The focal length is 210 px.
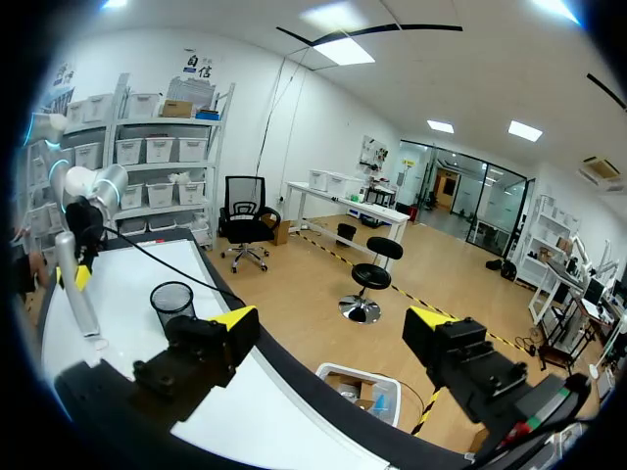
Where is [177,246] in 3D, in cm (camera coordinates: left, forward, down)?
(52.8, 58.8, 3.9)

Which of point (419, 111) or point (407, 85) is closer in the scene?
point (407, 85)

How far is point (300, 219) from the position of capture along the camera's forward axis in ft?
10.048

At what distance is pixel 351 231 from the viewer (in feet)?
9.215

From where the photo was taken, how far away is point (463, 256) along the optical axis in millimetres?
3525

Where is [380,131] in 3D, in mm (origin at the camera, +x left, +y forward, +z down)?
(-1301, 4486, -2532)

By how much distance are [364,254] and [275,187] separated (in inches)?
63.15

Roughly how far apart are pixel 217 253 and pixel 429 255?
10.626 feet

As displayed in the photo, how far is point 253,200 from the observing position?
6.645ft

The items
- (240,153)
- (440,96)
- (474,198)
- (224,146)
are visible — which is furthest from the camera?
(474,198)

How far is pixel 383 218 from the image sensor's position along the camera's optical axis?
74.20 inches

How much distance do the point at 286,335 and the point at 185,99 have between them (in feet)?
8.374

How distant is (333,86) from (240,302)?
12.352 ft

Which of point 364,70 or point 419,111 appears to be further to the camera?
point 419,111

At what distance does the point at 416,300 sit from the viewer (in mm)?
1932

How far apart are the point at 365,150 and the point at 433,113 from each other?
5.778 ft

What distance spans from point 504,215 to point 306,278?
545.2 cm

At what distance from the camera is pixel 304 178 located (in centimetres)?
326.5

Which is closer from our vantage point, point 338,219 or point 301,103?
point 301,103

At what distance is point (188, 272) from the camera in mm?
482

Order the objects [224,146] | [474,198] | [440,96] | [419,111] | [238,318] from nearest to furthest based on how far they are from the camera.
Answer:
[238,318] → [224,146] → [440,96] → [419,111] → [474,198]

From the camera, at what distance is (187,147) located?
4.830 ft

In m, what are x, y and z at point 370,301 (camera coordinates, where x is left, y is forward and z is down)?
(-0.395, 1.787, 0.601)
